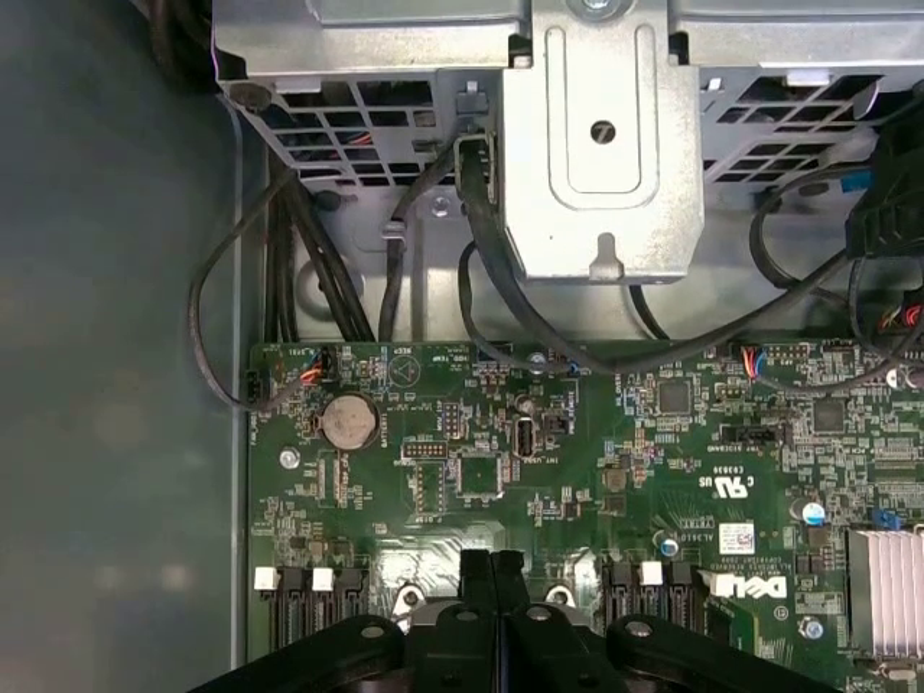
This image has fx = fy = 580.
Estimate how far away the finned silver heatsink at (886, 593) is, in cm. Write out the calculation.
True size ≈ 4.5 cm
Edges: (886, 532), (886, 656)
Apparent size = 656 − 532 = 124 px
Distance from the camera = focal length × true size / apparent size = 580 × 4.5 / 124 = 21.0 cm
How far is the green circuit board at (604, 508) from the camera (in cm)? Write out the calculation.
True size ≈ 25.0 cm
Edges: (248, 489), (914, 526)
Apparent size = √((914 − 248)² + (526 − 489)²) = 667 px
Distance from the camera = focal length × true size / apparent size = 580 × 25.0 / 667 = 21.7 cm
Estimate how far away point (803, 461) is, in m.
0.213
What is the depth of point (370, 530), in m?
0.216
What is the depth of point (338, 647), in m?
0.099
